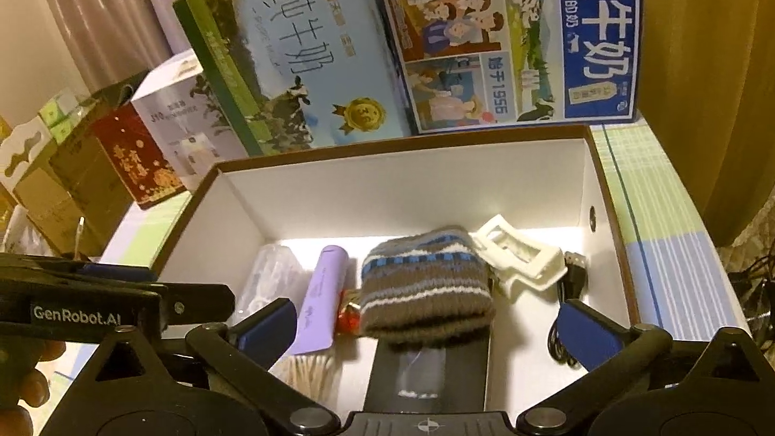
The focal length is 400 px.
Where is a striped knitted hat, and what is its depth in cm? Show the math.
Position in the image: (423, 288)
Opposite edges: (360, 302), (487, 273)
Size in the image = √((487 - 360)² + (302 - 273)²) = 130 px
True size ≈ 9.0 cm
Depth = focal length × true size / size in the image = 400 × 9.0 / 130 = 27.7 cm
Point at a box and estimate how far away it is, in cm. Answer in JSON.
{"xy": [510, 30], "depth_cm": 39.5}
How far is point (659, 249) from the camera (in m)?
0.325
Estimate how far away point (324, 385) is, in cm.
29.0
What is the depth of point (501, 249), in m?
0.323
